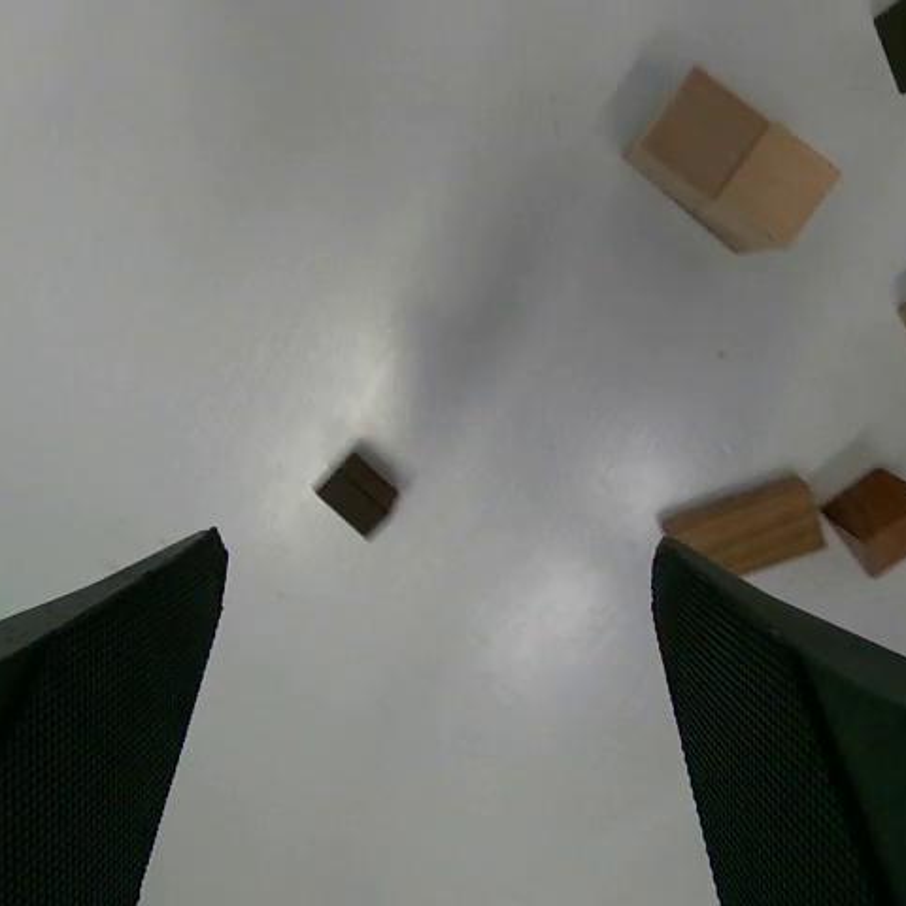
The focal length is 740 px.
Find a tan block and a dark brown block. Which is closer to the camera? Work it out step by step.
Tan block: at (733, 168), depth ≈ 23.8 cm
Dark brown block: at (878, 518), depth ≈ 27.5 cm
Compare the depths: 23.8 < 27.5
Answer: tan block
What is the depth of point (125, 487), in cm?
31.9
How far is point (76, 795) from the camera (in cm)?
9.4
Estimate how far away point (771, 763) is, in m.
0.090
